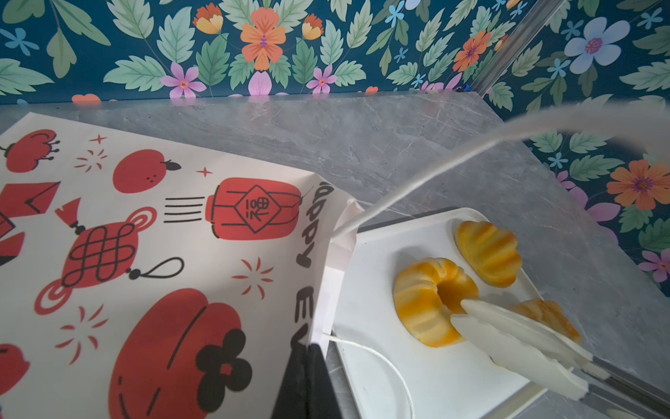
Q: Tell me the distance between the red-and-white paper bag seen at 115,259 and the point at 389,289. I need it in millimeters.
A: 272 mm
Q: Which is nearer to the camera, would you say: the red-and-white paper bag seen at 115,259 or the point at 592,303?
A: The red-and-white paper bag seen at 115,259
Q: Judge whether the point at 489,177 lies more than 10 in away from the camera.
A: Yes
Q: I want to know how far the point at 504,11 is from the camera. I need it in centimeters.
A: 58.0 cm
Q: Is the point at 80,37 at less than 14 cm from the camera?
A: No
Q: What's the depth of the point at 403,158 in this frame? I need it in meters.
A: 0.466 m
